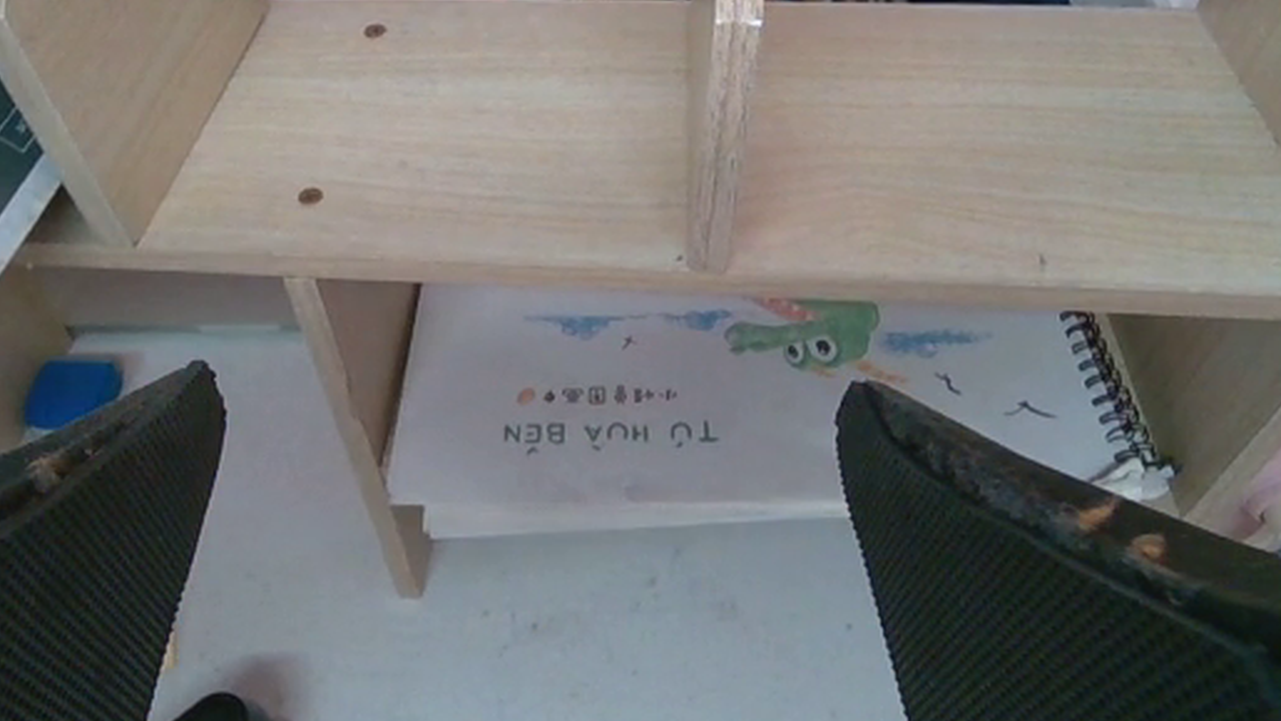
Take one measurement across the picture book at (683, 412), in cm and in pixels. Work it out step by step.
Actual size ≈ 29.4 cm
Edge pixels: (399, 412), (1140, 412)
Size in the image = 1140 - 399 = 741 px
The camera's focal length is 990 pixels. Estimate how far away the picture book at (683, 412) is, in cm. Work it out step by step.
Distance from the camera = focal length * actual size / size in the image = 990 * 29.4 / 741 = 39.3 cm
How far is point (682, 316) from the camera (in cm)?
42.3
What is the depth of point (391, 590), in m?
0.495
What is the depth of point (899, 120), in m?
0.335
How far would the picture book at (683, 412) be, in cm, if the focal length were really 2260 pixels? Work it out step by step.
Distance from the camera = focal length * actual size / size in the image = 2260 * 29.4 / 741 = 89.7 cm
